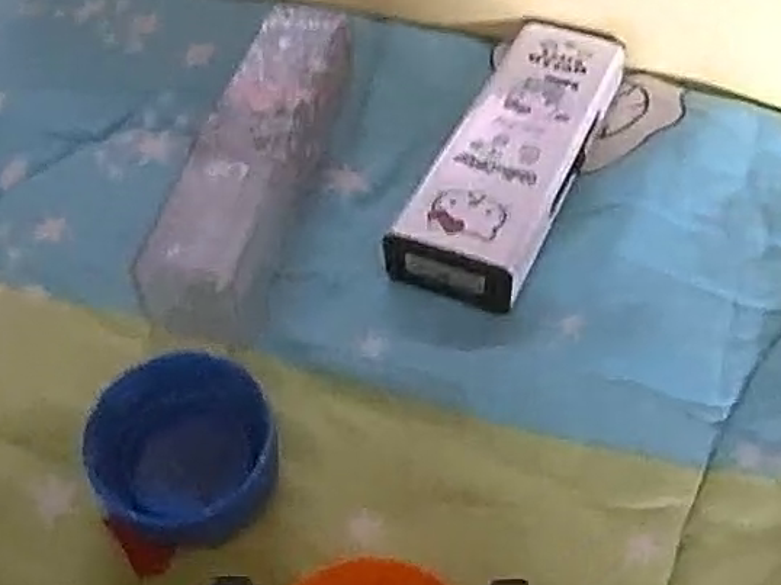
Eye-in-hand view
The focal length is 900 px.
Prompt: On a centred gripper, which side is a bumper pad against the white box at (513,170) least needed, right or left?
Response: left

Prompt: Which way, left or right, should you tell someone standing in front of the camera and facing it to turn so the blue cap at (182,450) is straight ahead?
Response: right

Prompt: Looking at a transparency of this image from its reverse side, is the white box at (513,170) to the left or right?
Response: left

